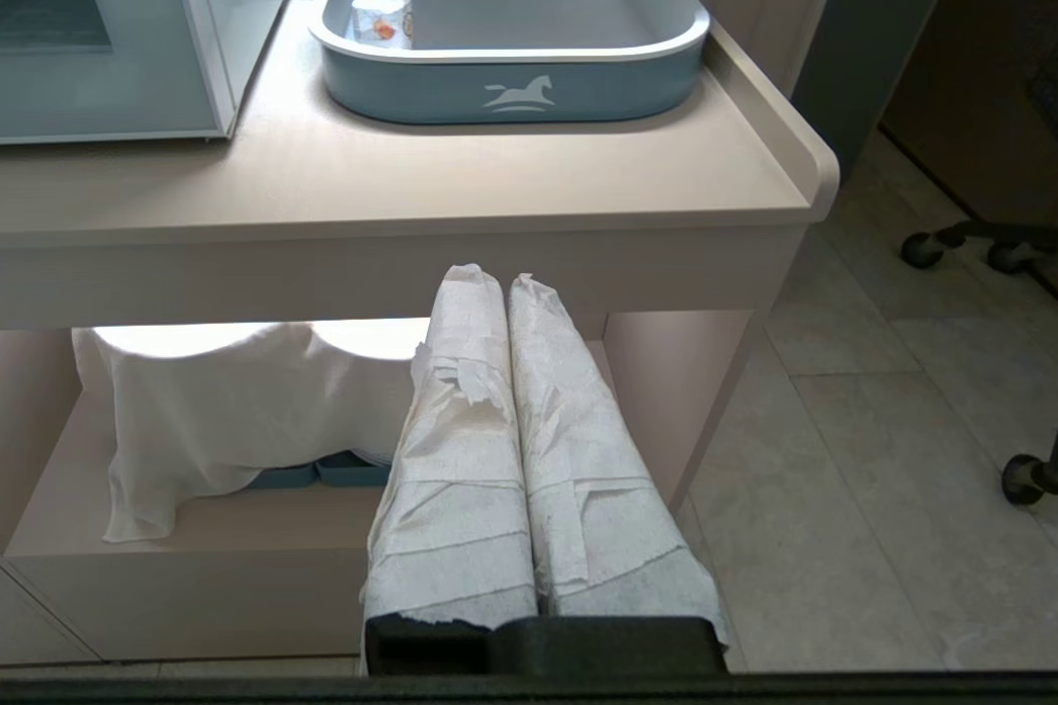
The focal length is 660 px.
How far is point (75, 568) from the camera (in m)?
0.826
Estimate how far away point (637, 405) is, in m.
0.853
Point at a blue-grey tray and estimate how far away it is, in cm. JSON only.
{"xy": [511, 84], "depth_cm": 51.2}
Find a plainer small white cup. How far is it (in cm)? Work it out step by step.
Location: (380, 16)
Endpoints: (351, 15), (411, 21)
Size in the image = √((411 − 351)² + (21 − 15)²) = 60 px
Physical size ≈ 5.2 cm
Depth = focal length × physical size / size in the image = 660 × 5.2 / 60 = 57.2 cm
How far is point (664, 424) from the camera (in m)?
0.755
